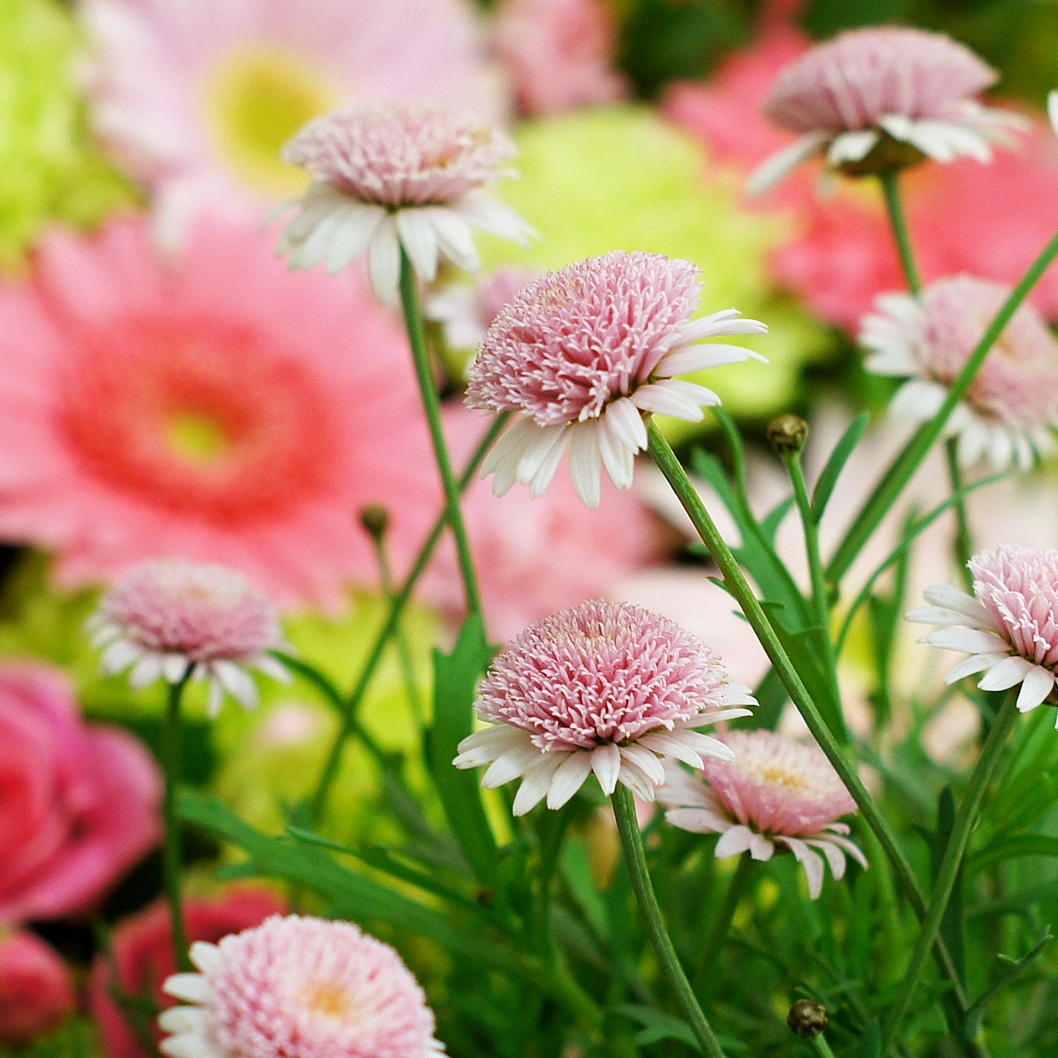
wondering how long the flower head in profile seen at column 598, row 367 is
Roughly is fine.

3 cm

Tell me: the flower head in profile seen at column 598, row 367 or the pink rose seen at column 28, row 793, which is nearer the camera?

the flower head in profile

